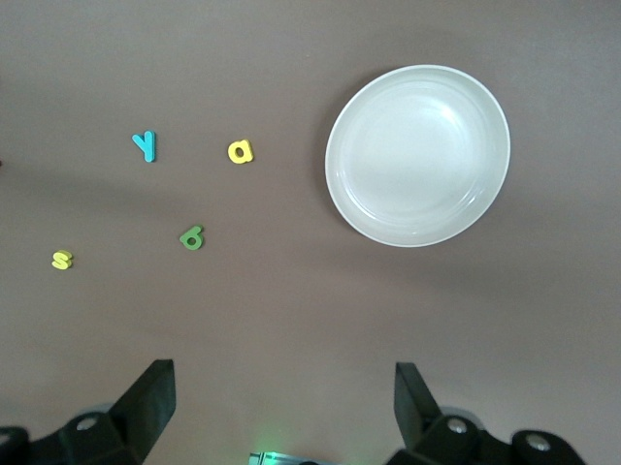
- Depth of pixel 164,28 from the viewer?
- 38.4cm.
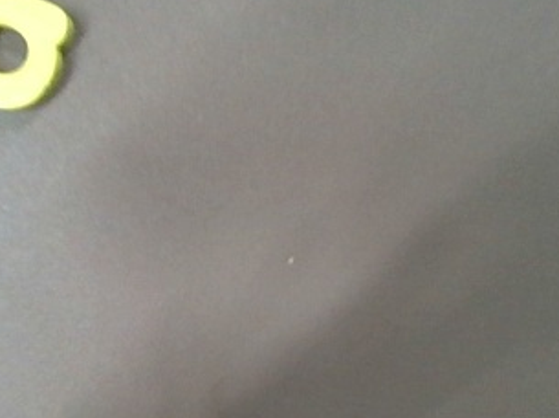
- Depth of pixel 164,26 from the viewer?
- 16.2cm.
